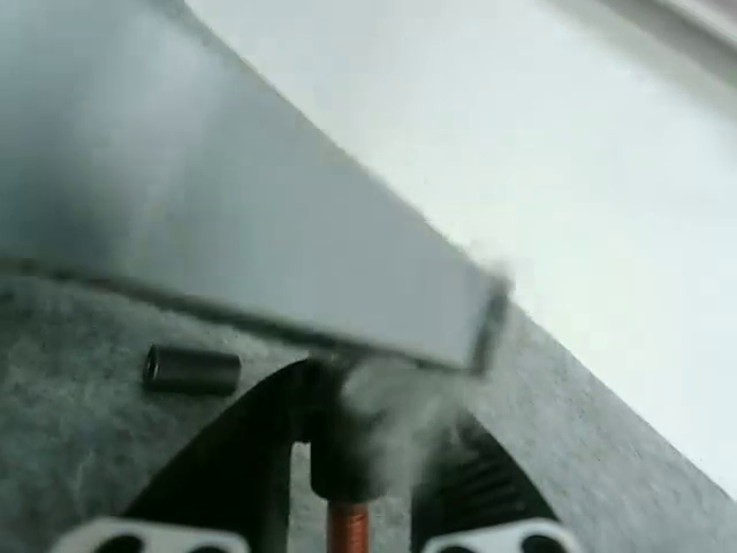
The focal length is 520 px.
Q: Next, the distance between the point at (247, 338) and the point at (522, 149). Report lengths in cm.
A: I get 28.2cm.
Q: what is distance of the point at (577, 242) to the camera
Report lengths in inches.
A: 16.1in or so.
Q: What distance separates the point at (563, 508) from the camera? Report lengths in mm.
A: Close to 272mm.
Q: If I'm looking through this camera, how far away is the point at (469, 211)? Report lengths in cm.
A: 44.9cm, roughly.
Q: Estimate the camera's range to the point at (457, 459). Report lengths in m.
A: 0.094m, roughly.
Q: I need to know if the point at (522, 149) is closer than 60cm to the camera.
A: Yes.
